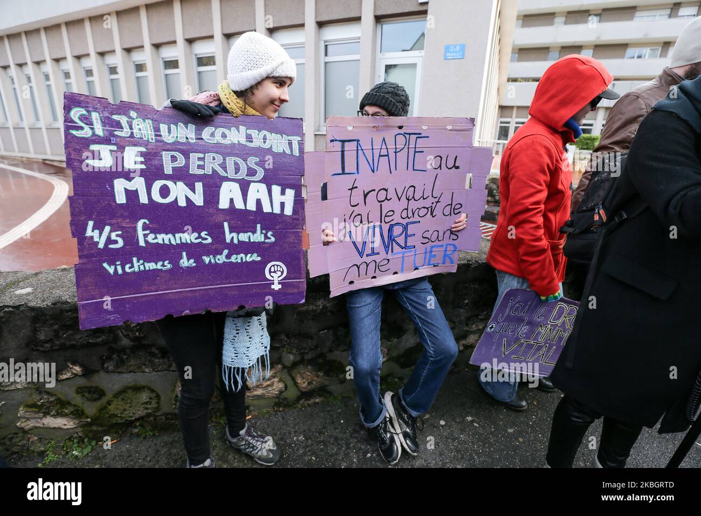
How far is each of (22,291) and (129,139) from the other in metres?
1.09

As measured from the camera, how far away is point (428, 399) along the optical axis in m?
2.06

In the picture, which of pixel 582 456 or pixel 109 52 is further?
pixel 109 52

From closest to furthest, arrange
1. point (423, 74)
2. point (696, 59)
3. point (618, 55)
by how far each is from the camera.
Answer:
point (696, 59), point (423, 74), point (618, 55)

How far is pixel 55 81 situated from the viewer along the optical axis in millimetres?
12883

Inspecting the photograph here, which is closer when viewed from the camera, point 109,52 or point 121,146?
point 121,146

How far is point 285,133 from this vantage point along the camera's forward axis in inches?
61.9

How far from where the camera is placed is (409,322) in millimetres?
2373

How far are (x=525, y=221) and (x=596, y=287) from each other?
0.49m

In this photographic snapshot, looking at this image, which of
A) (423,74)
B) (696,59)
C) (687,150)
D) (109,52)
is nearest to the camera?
(687,150)

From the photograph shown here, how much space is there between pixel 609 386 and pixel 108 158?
2.16 meters

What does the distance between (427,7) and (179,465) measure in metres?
7.72

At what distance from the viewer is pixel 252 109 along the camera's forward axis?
5.24 ft

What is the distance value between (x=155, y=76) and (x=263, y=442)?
37.5ft

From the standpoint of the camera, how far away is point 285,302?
1708mm

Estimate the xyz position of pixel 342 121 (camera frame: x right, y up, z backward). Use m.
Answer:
(-0.04, 0.64, -1.65)

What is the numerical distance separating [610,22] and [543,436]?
1306 inches

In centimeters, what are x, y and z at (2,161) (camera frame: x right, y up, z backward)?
(-1355, 377, -1376)

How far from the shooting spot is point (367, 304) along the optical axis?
1.91 meters

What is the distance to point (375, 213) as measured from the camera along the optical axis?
1861mm

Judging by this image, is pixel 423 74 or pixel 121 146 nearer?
pixel 121 146

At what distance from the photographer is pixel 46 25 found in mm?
12359
